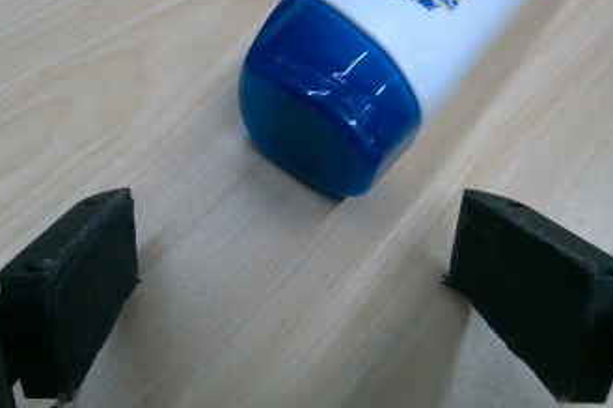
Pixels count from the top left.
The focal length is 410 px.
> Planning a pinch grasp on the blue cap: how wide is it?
4.4 cm.
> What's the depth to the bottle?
9.6 cm.
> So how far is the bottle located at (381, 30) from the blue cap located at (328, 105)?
2.3 cm.
